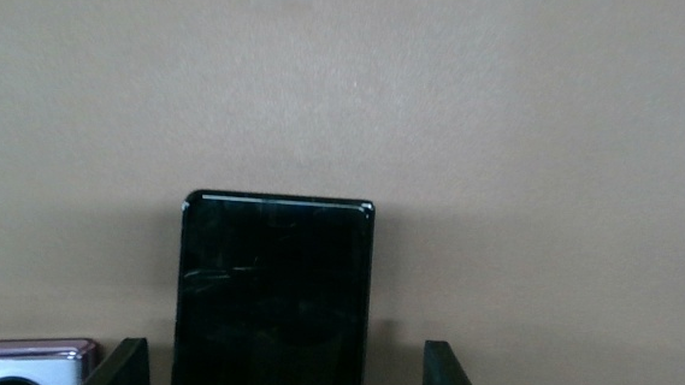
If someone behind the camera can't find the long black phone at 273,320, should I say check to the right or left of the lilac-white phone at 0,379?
Right
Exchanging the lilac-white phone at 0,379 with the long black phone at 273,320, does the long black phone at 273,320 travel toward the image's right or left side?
Left
